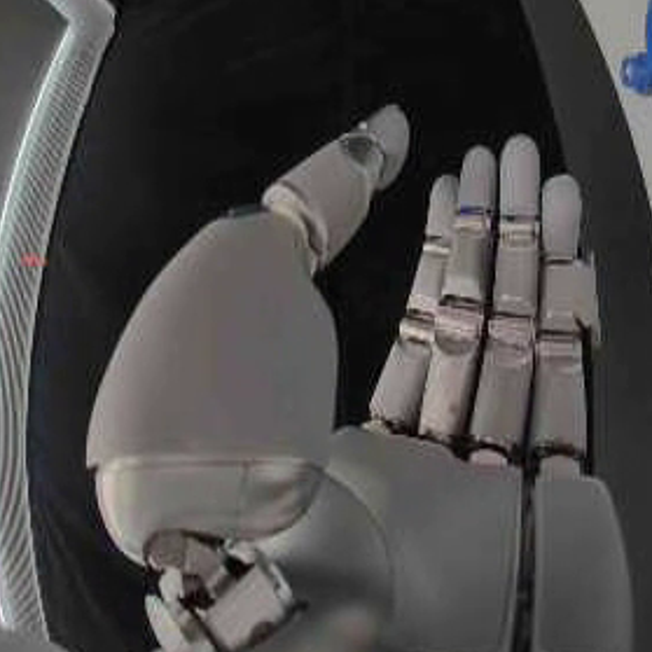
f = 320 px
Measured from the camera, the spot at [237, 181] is 73.5 centimeters away.
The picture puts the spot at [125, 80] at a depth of 97.6 centimeters.
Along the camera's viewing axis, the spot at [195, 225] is 76.3 centimeters out.
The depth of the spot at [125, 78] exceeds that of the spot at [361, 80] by 34.4 centimeters.
